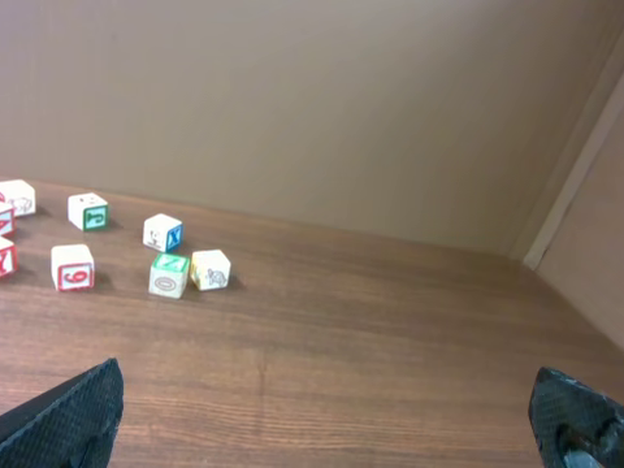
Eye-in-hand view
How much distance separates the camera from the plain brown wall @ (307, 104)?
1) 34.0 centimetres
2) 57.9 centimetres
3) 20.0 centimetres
2) 57.9 centimetres

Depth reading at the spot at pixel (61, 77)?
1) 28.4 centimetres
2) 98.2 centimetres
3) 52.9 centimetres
3) 52.9 centimetres

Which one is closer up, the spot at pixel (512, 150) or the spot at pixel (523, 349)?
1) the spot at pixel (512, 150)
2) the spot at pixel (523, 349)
2) the spot at pixel (523, 349)

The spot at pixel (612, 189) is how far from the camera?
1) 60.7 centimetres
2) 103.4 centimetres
1) 60.7 centimetres

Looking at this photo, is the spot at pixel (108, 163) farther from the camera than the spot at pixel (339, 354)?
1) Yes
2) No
1) Yes

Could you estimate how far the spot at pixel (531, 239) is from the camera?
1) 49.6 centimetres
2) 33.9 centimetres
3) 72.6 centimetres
3) 72.6 centimetres

